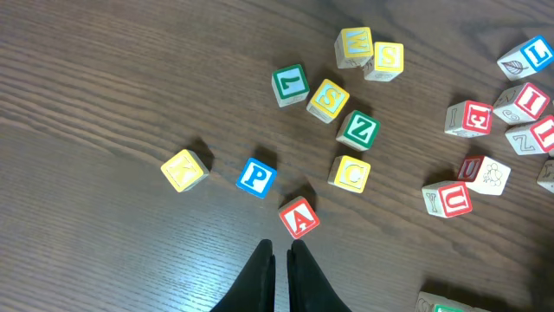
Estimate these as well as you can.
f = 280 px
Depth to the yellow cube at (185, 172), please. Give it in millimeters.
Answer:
About 265 millimeters from the camera.
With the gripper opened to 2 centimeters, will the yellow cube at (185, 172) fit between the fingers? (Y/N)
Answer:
N.
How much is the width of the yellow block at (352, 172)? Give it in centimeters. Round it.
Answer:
Somewhere near 3 centimeters.
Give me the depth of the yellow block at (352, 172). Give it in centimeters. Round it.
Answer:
Close to 27 centimeters.
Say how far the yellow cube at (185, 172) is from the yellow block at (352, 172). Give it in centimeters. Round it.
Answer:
roughly 16 centimeters
